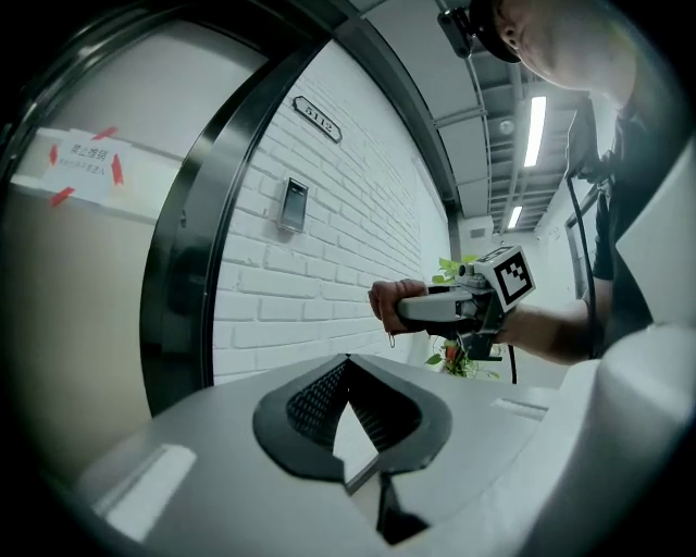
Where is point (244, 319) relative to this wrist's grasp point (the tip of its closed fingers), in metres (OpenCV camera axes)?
(-0.251, 0.044, 0.226)

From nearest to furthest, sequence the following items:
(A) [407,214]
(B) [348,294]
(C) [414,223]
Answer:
(B) [348,294], (A) [407,214], (C) [414,223]

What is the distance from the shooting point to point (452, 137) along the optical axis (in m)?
1.55

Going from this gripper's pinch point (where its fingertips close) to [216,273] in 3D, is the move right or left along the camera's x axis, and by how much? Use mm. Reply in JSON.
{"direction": "left", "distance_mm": 280}

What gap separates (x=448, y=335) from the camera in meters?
0.22

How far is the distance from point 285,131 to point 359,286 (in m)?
0.63

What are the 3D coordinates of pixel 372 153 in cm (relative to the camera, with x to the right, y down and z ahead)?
(13.9, -73.9, 84.4)

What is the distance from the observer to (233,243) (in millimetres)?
322

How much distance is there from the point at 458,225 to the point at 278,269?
4538mm

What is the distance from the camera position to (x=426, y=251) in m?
1.63

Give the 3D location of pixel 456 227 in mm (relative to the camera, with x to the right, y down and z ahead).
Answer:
(2651, -1223, 3568)

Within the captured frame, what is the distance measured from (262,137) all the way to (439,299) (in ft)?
1.88

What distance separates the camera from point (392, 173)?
1.04 m

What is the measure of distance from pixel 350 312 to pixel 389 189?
0.84m

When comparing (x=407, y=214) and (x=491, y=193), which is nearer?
(x=407, y=214)

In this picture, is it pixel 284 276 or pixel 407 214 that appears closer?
pixel 284 276

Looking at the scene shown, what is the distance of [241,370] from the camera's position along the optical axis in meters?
0.32

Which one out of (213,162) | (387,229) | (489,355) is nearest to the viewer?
(489,355)

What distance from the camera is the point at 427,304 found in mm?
192

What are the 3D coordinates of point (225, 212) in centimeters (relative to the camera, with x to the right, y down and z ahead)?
(-26.4, -13.8, 28.9)

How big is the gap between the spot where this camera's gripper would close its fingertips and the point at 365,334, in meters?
0.63

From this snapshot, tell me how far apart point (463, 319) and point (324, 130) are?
786 millimetres

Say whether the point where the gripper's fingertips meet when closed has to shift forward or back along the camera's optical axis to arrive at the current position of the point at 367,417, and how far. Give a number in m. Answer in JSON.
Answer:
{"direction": "back", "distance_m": 0.028}

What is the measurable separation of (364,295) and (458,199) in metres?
3.87

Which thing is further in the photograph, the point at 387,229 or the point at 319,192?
the point at 387,229

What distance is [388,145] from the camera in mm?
1076

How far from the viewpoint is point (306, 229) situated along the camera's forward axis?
48.2 centimetres
